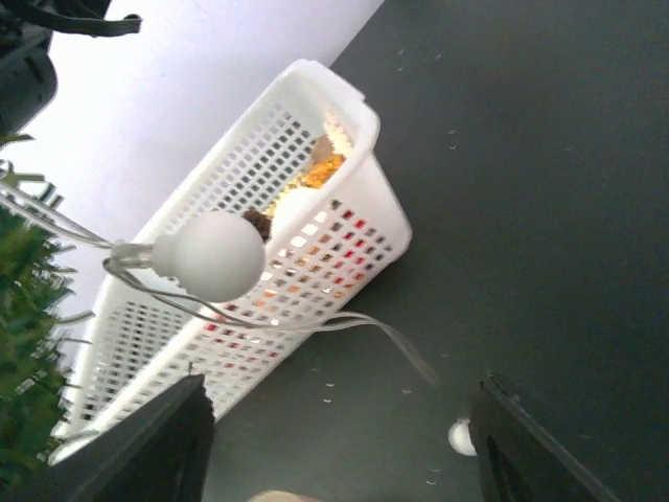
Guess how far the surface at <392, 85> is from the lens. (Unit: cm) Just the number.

47.6

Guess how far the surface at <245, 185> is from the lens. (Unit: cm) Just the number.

46.5

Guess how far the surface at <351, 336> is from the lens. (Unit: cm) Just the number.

30.8

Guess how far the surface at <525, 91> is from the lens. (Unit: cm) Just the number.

31.4

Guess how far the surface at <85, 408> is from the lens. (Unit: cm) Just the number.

34.5

